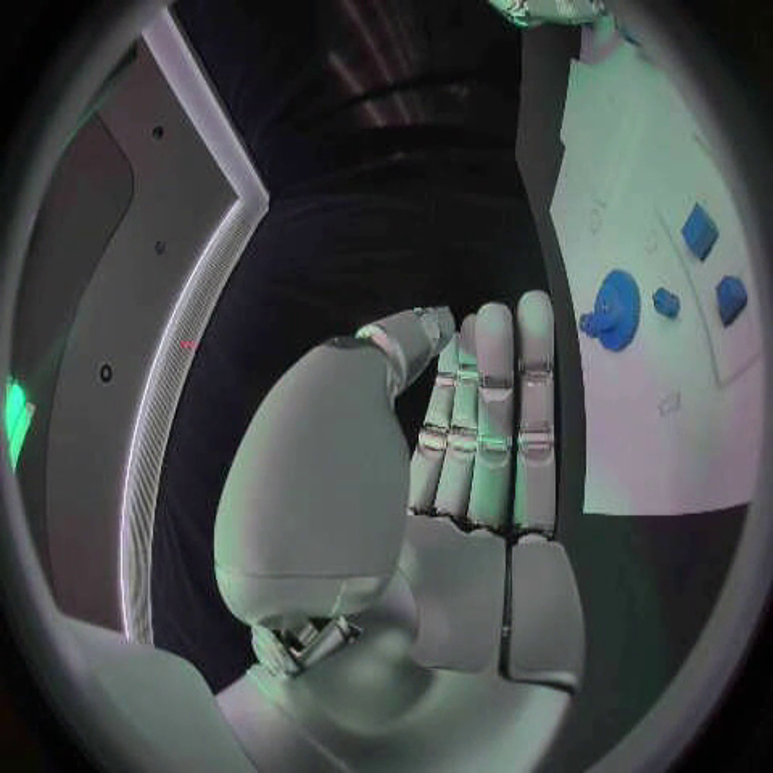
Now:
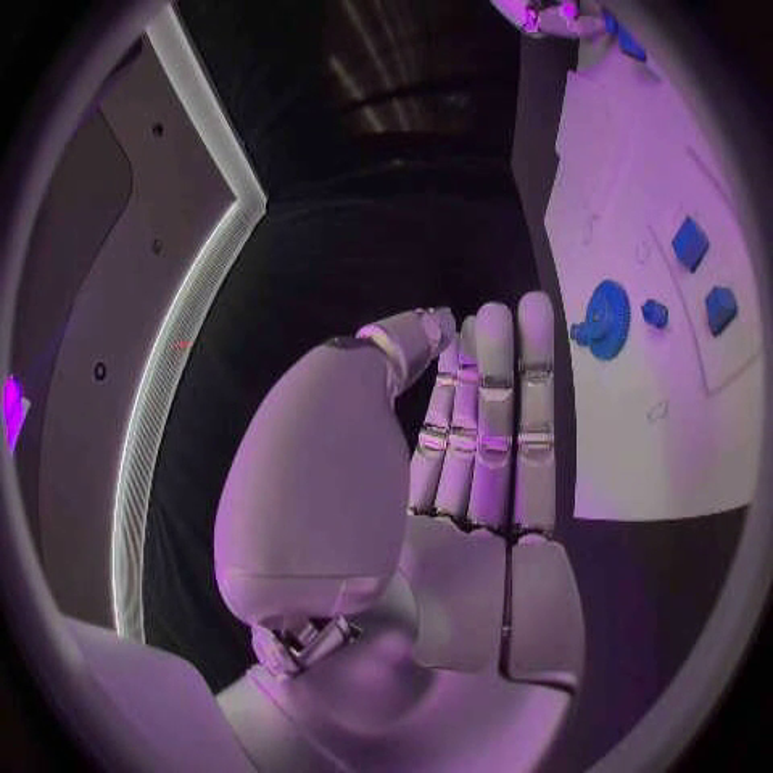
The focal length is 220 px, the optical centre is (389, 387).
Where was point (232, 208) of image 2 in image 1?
[235, 207]
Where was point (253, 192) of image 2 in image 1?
[255, 190]
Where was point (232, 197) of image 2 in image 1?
[234, 196]
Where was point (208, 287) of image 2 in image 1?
[212, 287]
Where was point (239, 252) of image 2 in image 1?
[242, 251]
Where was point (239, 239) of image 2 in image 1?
[241, 238]
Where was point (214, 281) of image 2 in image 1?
[218, 280]
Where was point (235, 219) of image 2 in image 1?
[238, 218]
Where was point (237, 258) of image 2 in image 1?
[240, 257]
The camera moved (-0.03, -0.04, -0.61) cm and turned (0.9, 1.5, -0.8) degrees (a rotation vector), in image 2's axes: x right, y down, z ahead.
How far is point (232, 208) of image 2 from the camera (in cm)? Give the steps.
Same point in image 1: (235, 207)
Lens distortion: too large to triangulate
Depth ≈ 100.4 cm
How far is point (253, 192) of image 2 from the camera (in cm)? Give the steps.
Same point in image 1: (255, 190)
Lens distortion: too large to triangulate
Depth ≈ 107.5 cm
